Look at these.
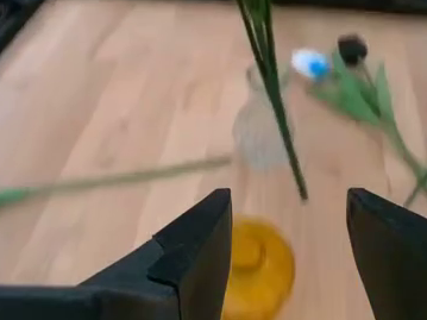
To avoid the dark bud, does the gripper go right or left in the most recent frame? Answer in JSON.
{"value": "left"}

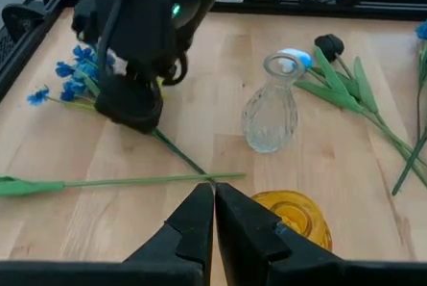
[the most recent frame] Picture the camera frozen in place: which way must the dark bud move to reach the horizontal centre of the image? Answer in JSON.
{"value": "left"}

